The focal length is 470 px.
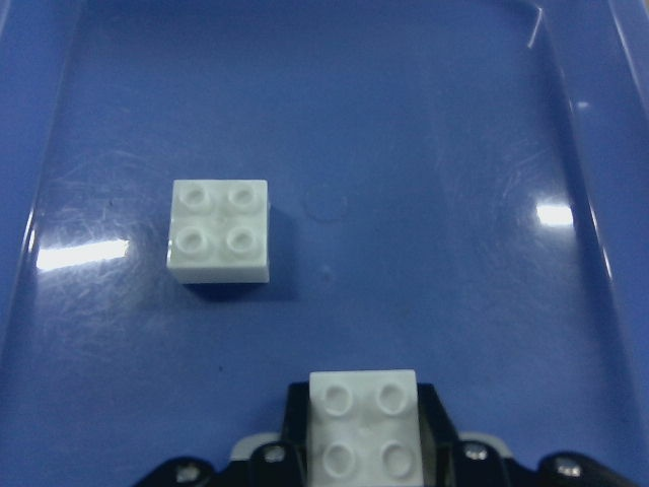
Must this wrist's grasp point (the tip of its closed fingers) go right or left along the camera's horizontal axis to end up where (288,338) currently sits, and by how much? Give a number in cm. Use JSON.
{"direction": "left", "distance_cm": 2.5}

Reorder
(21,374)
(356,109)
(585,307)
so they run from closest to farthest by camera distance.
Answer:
(21,374), (585,307), (356,109)

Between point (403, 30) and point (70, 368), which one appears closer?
point (70, 368)

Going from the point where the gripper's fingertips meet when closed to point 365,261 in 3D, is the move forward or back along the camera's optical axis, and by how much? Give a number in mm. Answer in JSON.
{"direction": "forward", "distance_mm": 19}

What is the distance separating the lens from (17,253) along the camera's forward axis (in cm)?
17.1

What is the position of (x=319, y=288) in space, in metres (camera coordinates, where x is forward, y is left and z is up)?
(0.174, 0.002, -0.017)

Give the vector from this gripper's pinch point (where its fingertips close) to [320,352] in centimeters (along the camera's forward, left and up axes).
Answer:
(0.5, 1.4, 1.9)

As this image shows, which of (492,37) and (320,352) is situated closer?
(320,352)

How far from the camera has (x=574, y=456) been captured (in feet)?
0.35

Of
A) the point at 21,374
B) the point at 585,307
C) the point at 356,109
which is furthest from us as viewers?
the point at 356,109

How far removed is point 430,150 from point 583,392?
0.11 meters

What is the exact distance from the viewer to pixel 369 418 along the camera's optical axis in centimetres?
13.7

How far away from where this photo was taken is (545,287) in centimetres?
17.9

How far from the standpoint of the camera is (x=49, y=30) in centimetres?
19.8

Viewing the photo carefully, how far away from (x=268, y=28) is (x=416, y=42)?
6.9 cm

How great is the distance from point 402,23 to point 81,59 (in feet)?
0.48

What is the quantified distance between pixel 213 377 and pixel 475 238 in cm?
11.0

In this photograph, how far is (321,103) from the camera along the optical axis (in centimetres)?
20.4

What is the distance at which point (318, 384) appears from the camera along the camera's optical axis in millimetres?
141

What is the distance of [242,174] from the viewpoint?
190 mm

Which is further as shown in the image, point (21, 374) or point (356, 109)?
point (356, 109)

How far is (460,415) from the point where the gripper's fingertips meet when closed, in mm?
34

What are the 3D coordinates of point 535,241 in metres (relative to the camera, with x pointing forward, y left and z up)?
(0.186, -0.082, 0.001)

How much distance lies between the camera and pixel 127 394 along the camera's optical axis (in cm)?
15.7

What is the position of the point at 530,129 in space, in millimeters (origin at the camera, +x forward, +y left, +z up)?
(205, -89, 50)

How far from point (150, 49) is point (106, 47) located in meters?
0.02

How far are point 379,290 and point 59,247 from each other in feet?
0.39
